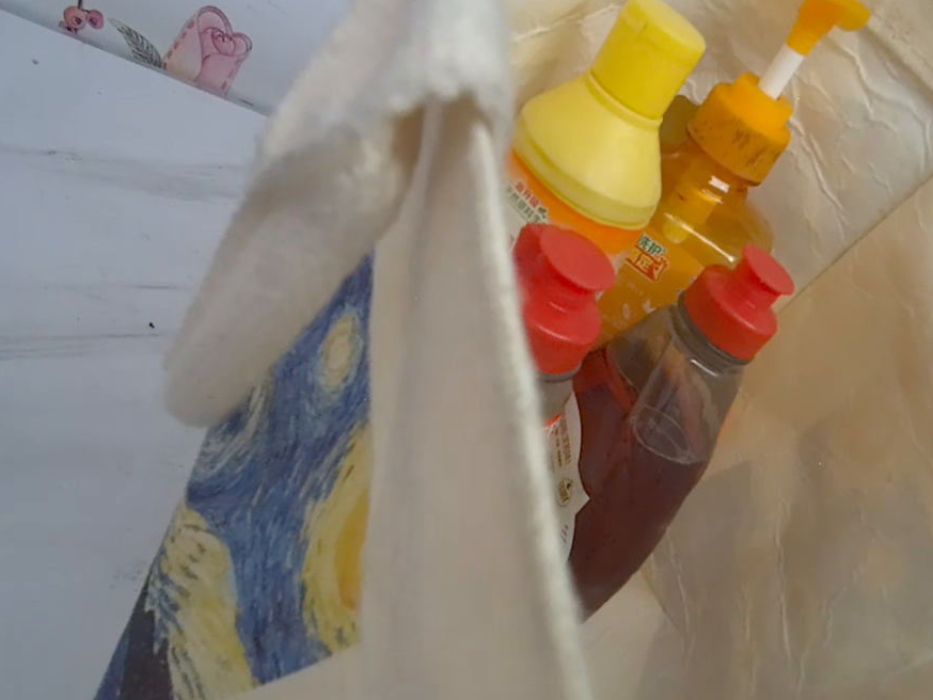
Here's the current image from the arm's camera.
Question: Suppose the image is a map with north at the bottom. Is the yellow cap at [586, 140] north of the dark-red bottle at [658, 385]?
Answer: no

Question: To put the red cap at [729, 300] on the opposite side of the yellow cap at [586, 140] in the camera's view, should it be moved right or left?
Answer: left

Question: If the yellow cap at [586, 140] drifted to the left in the image and the red cap at [729, 300] didn't move, would the two get closer horizontally?
Answer: no

